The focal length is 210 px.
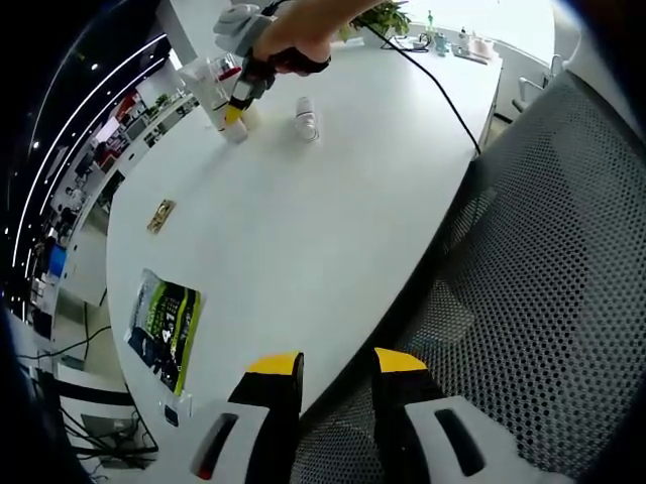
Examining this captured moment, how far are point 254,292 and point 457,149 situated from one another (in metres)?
0.265

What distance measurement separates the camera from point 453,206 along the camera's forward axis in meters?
0.171

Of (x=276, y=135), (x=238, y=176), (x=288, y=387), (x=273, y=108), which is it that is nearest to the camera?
(x=288, y=387)

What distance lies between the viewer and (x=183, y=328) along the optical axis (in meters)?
0.167

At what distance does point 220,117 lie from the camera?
264mm

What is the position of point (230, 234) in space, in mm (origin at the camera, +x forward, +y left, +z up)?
(208, 109, 21)

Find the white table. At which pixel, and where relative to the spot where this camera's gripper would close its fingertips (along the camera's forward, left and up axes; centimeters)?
[303, 242], offset (5.7, 2.3, 6.1)

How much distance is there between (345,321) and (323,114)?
309 mm

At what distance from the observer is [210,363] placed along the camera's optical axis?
14.7cm

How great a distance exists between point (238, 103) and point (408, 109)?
249mm

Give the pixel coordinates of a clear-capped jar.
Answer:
(306,121)

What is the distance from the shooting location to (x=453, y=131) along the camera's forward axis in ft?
0.708

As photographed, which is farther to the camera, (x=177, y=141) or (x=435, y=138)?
(x=177, y=141)

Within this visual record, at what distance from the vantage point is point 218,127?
0.291 m

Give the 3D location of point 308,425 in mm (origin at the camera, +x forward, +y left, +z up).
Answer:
(117, 18, -123)

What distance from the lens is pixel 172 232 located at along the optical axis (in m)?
0.243

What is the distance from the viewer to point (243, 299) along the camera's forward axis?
6.65 inches

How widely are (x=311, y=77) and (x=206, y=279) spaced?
1.895ft

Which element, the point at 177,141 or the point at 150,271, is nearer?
the point at 150,271
